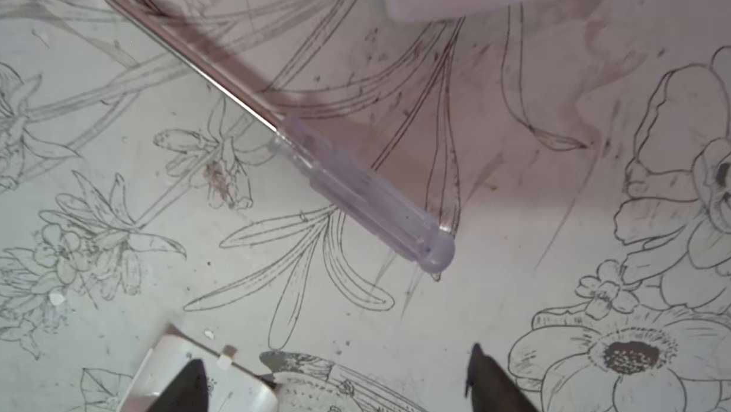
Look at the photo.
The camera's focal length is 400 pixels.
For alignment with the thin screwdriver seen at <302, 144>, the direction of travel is left.
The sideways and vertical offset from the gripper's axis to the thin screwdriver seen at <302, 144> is 1.1 cm left and 2.5 cm up.
